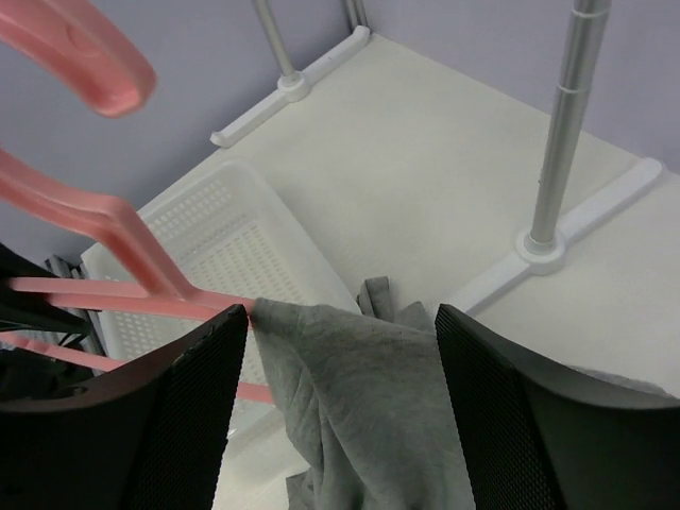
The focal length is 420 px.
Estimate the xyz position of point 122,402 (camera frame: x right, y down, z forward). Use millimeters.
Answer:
(-36, 23, 67)

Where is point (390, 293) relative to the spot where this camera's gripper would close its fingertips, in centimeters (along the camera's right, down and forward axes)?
(6.1, 2.5, 38.8)

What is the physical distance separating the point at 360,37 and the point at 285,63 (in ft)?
0.557

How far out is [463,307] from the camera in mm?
485

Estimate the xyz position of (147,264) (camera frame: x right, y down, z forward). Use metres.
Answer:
(-0.065, 0.001, 0.137)

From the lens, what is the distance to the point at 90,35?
88 mm

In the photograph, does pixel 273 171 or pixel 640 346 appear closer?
pixel 640 346

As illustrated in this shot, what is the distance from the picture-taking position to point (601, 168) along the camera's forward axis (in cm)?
54.6

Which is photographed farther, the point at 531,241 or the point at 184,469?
the point at 531,241

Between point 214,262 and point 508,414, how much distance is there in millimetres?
599

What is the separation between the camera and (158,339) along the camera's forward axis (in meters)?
0.555

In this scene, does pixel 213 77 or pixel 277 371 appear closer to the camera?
pixel 277 371

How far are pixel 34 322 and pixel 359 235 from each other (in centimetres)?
44.8

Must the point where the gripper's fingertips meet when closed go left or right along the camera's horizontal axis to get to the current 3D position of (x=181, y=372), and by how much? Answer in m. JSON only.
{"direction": "left", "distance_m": 0.034}

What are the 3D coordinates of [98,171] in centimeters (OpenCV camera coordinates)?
(-42.0, -15.0, 70.4)

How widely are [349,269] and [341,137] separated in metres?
0.257

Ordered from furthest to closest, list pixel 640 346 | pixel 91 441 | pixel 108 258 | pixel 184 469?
pixel 108 258 > pixel 640 346 > pixel 184 469 > pixel 91 441

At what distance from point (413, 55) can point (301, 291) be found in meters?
0.497

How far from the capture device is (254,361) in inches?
21.11

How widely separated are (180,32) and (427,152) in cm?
43.3

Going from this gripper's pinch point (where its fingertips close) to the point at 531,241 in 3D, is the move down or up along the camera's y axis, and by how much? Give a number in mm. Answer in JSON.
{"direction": "up", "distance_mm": 40}

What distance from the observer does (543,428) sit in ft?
0.229

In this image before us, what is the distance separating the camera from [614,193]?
1.653ft

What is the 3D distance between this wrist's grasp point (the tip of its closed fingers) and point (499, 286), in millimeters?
384

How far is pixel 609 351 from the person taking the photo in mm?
438

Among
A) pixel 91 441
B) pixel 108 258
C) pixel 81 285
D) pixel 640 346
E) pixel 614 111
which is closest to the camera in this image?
pixel 91 441

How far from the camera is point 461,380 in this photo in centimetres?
11.8
